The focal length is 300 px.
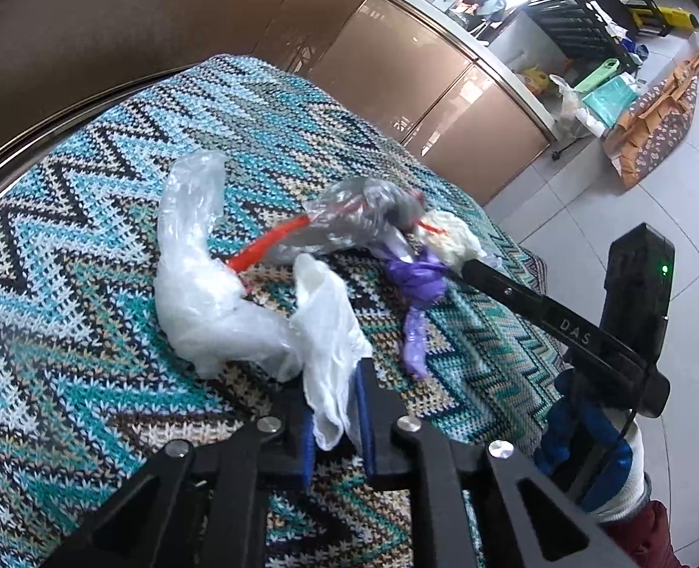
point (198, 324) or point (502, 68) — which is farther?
point (502, 68)

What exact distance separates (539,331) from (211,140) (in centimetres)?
42.3

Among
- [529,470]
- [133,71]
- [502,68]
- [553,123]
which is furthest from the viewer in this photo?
[553,123]

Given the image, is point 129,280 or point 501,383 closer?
point 129,280

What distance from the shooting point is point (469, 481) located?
2.54 inches

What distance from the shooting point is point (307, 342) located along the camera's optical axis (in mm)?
100

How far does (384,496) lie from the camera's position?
0.12 metres

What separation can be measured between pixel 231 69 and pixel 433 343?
0.34 meters

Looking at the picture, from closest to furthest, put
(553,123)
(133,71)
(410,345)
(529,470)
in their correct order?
(529,470) → (410,345) → (133,71) → (553,123)

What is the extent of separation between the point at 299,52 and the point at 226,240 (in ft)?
2.70

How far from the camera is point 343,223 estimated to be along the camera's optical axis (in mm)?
158

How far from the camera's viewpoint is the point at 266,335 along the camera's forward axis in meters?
0.10

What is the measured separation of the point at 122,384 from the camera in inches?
3.27

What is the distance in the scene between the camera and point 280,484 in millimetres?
64

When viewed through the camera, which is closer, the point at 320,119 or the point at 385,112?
the point at 320,119

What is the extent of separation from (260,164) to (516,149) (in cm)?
118.8

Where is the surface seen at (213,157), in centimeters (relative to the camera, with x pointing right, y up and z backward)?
(-5.9, 5.5, -11.4)

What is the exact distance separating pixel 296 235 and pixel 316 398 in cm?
8.3

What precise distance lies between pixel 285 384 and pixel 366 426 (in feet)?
0.12

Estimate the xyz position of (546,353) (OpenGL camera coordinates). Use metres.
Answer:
(0.257, -0.089, -0.326)

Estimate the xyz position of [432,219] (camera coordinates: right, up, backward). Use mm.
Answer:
(58, 44, -202)

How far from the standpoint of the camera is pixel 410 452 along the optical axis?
7.1 centimetres

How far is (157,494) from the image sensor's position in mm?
45
